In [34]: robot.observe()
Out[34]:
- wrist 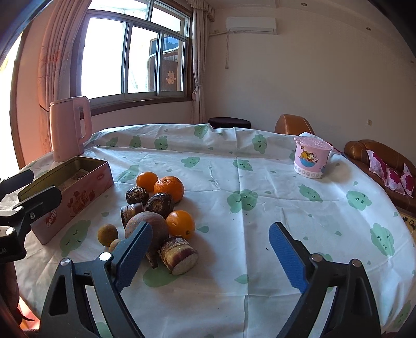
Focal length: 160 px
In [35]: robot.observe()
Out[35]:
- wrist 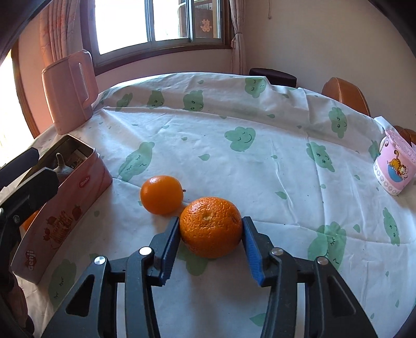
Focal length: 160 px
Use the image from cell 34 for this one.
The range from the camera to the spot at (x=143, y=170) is 32.8 cm.
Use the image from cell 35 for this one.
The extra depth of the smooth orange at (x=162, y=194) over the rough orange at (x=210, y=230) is 3.4 cm.
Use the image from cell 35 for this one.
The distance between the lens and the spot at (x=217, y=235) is 9.4 cm.
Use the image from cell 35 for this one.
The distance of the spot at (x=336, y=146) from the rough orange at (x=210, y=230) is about 26.7 cm.
